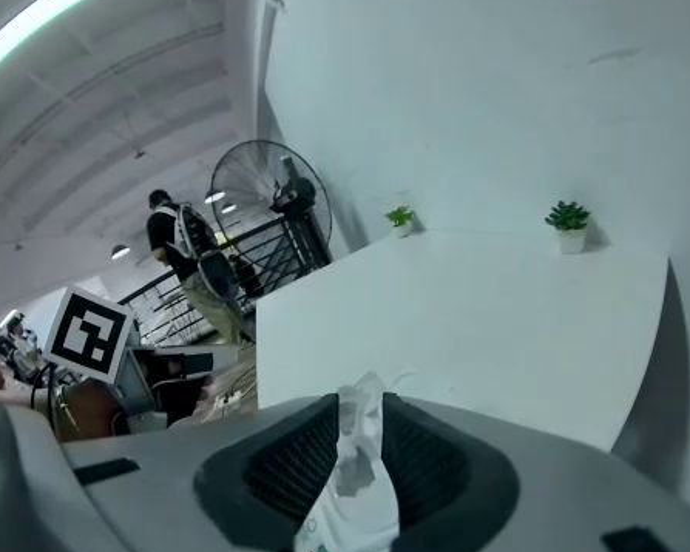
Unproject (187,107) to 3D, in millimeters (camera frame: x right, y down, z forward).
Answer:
(-2642, -2777, 3025)

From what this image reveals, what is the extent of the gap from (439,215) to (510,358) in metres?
0.54

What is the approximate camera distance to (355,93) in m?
0.71

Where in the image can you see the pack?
(349, 528)

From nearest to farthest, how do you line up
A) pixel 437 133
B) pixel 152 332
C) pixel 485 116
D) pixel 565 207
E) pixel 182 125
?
1. pixel 565 207
2. pixel 485 116
3. pixel 437 133
4. pixel 152 332
5. pixel 182 125

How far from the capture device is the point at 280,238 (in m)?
3.22

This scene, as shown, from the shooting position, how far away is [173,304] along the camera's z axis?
268.7 centimetres

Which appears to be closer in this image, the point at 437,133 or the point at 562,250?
the point at 562,250

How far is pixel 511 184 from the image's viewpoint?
39.8cm

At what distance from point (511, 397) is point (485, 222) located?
0.47 m

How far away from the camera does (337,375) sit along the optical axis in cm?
28.6

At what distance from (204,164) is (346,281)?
540.9 cm

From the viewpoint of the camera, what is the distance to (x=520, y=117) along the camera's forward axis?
311mm

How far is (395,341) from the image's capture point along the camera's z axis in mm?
302

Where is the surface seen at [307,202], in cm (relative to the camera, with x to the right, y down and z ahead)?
(-18.2, -35.6, 110.8)

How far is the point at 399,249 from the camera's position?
676mm

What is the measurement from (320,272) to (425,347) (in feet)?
1.77

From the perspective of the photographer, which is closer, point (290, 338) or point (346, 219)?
point (290, 338)
